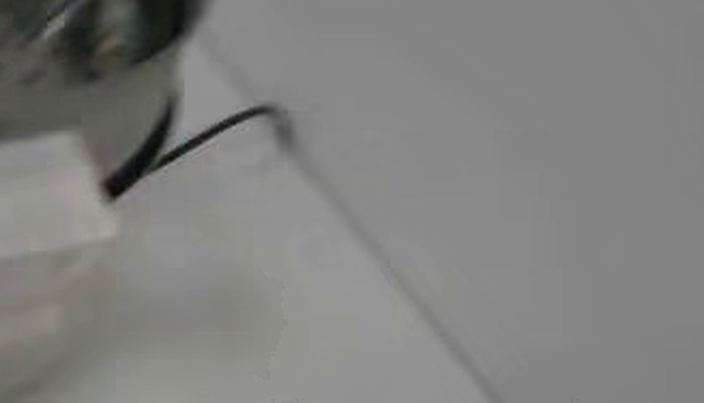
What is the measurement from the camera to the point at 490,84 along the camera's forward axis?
1.682ft

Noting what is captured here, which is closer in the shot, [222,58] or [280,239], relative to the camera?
[280,239]

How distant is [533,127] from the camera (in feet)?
1.60

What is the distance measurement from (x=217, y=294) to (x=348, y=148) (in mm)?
205

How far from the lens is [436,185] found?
0.57 metres

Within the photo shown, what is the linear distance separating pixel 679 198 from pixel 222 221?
303mm

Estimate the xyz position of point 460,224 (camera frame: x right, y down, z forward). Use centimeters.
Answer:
(8.7, 1.8, 55.6)

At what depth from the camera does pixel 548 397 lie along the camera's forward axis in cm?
51.0

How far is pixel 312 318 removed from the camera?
48.0cm

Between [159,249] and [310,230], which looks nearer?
[159,249]

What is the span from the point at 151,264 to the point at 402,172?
9.01 inches

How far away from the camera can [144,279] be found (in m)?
0.45

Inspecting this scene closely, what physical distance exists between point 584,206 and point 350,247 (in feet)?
0.57

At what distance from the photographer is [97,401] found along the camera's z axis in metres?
0.38

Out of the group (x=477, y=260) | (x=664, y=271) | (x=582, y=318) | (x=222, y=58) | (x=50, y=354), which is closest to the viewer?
(x=50, y=354)

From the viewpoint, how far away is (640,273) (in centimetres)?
44.4

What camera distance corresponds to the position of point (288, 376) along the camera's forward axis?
44.2 cm

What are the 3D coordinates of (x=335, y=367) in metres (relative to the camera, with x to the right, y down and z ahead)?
(-0.010, 0.111, 0.462)

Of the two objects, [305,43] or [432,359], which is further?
[305,43]

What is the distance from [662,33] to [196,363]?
339mm

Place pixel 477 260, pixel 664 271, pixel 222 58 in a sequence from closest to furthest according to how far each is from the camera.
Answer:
pixel 664 271 < pixel 477 260 < pixel 222 58

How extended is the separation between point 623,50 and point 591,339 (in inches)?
7.76

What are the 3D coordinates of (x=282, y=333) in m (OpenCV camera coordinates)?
(-0.045, 0.087, 0.462)
